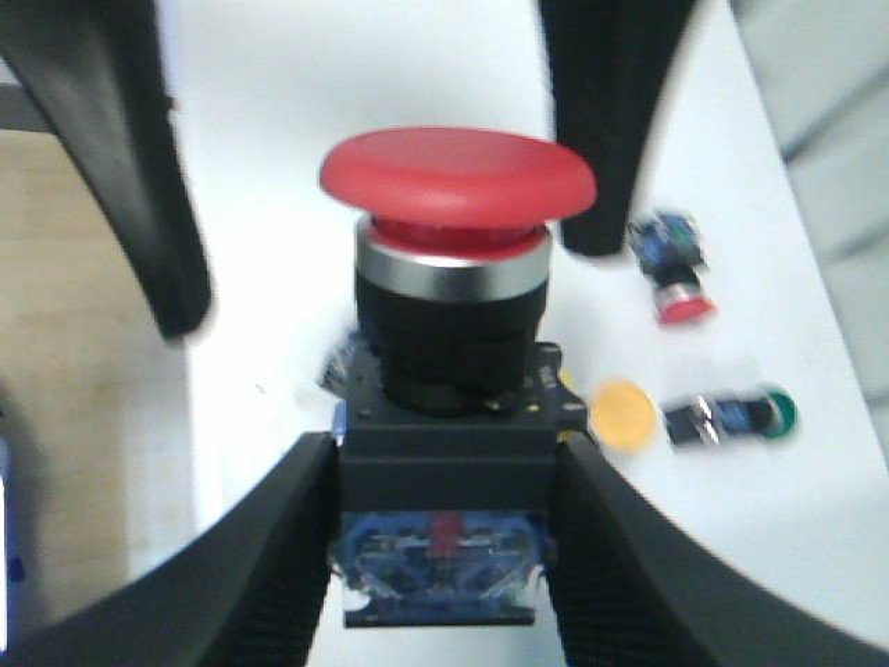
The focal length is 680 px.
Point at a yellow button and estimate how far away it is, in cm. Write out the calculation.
Position in the image: (621, 410)
Edge pixels: (622, 380), (622, 450)
Size in the image = 450 - 380 = 70 px
Physical size: about 4.1 cm
Depth = focal length * physical size / size in the image = 680 * 4.1 / 70 = 39.8 cm
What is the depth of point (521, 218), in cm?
8.7
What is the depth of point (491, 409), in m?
0.103
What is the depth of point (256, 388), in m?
0.359
